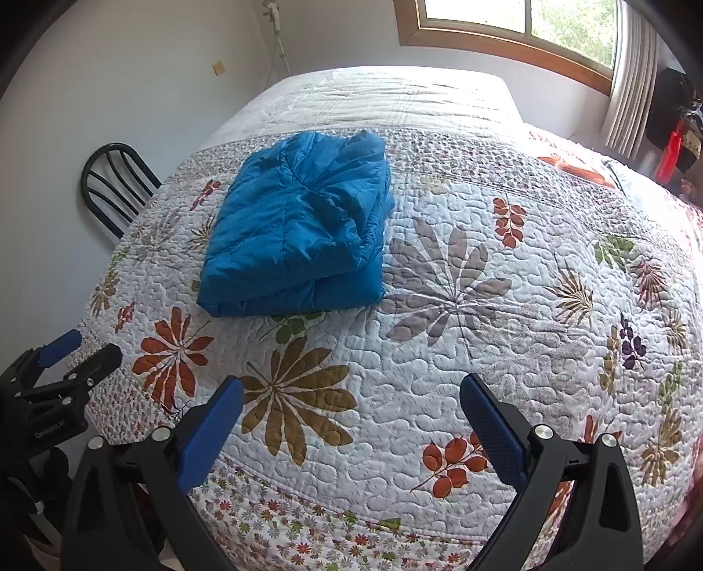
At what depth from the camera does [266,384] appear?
27.8 cm

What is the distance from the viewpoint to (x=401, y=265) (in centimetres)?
31.8

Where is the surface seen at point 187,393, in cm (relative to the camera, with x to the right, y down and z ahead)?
(-21.3, 12.2, 28.9)

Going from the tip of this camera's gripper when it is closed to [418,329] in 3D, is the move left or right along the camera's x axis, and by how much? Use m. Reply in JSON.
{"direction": "right", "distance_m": 0.069}

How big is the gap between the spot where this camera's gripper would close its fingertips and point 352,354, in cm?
15.1

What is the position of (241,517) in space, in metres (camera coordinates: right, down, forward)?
(-0.115, 0.230, 0.198)

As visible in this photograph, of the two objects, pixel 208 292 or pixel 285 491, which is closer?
pixel 285 491

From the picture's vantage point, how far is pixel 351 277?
0.274 meters

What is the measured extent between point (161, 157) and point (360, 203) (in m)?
1.298

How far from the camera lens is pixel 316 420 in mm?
253

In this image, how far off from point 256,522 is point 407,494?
0.157 meters

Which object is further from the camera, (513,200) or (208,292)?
(513,200)

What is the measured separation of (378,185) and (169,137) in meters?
1.321

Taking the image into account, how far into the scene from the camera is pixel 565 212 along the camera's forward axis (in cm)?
31.5

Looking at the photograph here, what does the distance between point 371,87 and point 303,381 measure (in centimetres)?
83.0

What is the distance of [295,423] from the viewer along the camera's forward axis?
254 millimetres

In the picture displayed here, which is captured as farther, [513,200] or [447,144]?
[447,144]

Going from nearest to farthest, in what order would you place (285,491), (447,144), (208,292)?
(285,491) → (208,292) → (447,144)

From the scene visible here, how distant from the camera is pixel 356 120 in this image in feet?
1.719

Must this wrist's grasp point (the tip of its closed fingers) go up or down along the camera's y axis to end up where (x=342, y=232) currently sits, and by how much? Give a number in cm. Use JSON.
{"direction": "up", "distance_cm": 9.6}

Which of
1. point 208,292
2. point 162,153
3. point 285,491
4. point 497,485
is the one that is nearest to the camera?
point 497,485

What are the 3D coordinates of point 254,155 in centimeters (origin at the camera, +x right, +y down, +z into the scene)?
(-15.7, -23.4, 37.2)

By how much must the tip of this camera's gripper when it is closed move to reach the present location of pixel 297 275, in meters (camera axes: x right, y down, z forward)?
(-0.050, -0.059, 0.115)

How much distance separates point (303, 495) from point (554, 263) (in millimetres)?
405

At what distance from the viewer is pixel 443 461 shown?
0.213 meters

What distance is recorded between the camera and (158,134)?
855 millimetres

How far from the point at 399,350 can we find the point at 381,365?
0.024 metres
